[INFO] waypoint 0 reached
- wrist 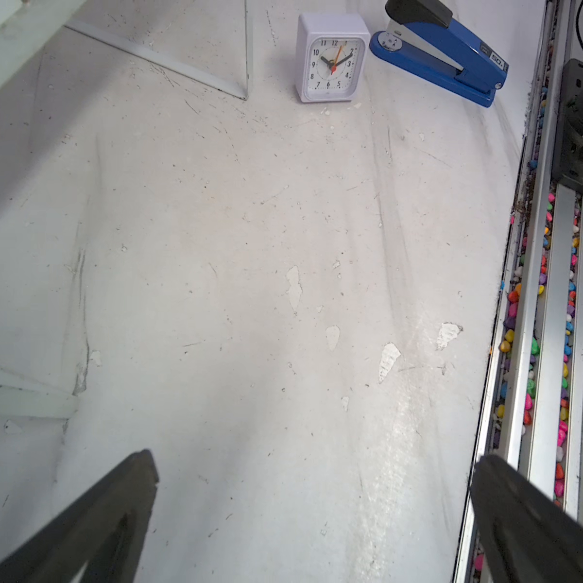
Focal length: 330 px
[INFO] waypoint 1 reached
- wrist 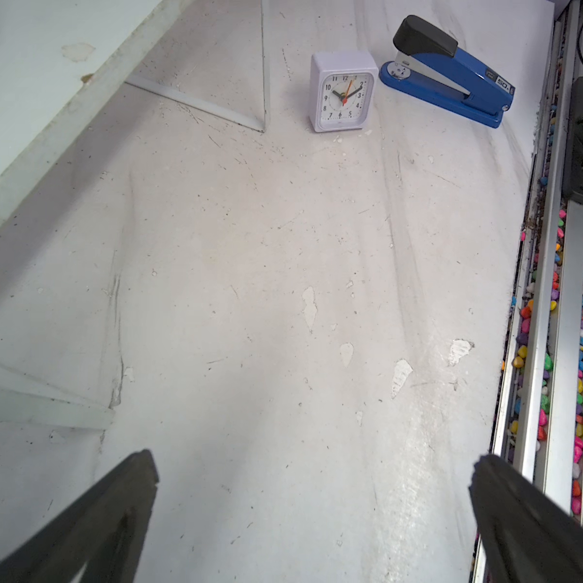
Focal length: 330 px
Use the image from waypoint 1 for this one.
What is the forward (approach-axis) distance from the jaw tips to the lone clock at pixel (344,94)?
Moving straight along its axis, the tool tip reaches the level of the lone clock at pixel (344,94) after 305 millimetres.
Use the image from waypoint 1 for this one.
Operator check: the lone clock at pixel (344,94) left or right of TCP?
With the gripper as reference, the lone clock at pixel (344,94) sits to the right.
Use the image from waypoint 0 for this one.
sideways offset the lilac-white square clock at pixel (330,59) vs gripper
To line the gripper up with the lilac-white square clock at pixel (330,59), it needs to move 11 millimetres to the right.
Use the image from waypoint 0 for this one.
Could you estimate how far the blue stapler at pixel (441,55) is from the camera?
The scene depth at the blue stapler at pixel (441,55) is 363 millimetres.
